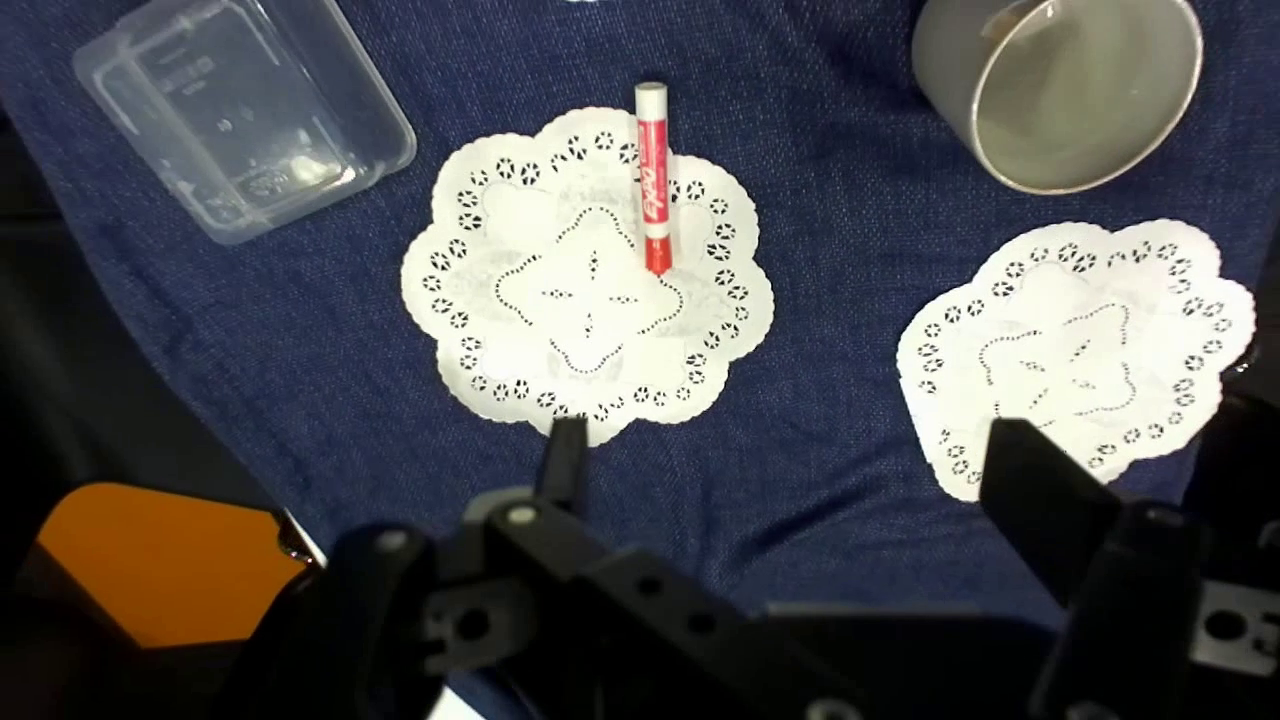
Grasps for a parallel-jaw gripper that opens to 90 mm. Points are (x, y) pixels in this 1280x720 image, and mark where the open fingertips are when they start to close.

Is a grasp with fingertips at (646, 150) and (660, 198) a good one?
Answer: No

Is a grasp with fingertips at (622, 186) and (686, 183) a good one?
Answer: Yes

